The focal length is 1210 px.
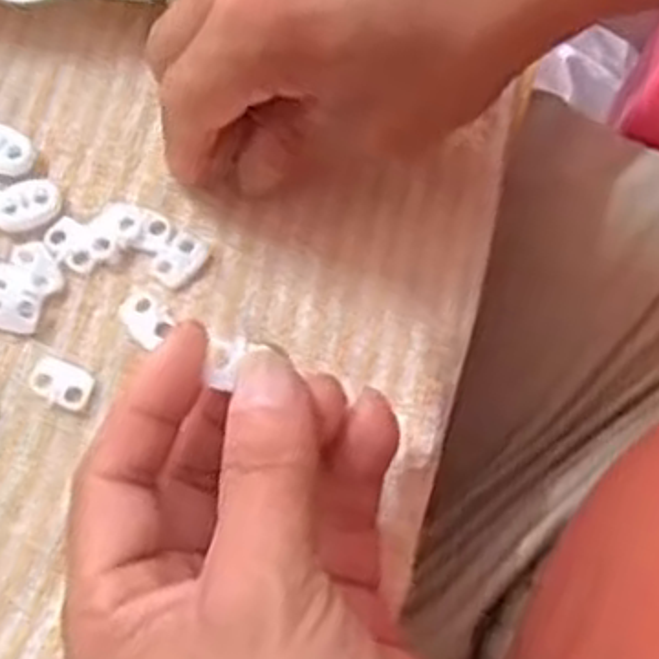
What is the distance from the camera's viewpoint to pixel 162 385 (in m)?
0.30

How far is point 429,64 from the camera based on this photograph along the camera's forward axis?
1.027 feet

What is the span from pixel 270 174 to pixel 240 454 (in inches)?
4.62

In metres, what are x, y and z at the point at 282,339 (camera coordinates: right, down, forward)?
(-0.014, 0.003, 0.366)

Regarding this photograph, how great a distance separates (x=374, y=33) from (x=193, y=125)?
0.205 ft

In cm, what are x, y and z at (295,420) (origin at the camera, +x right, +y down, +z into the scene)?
(-0.8, 2.1, 28.5)

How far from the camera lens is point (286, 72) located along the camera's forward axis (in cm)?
31.2

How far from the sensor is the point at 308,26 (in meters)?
0.30

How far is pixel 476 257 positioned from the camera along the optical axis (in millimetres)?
387

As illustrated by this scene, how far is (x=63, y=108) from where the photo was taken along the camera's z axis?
1.275 feet

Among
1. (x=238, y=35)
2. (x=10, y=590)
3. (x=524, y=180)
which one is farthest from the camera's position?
(x=524, y=180)

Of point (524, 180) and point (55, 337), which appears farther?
point (524, 180)

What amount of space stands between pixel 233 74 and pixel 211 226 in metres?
0.07

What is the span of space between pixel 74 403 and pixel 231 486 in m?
0.09

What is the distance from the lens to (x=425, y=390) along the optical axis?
1.183 feet

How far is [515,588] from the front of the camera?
39.4cm

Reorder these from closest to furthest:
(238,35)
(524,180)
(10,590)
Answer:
(238,35)
(10,590)
(524,180)

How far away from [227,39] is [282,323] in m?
0.09

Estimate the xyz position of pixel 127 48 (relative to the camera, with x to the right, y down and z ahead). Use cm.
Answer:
(-6.7, -9.4, 39.4)

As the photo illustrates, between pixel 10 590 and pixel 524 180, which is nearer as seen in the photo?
pixel 10 590

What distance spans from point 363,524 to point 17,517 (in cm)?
10.0

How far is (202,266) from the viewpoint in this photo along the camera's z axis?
0.37m
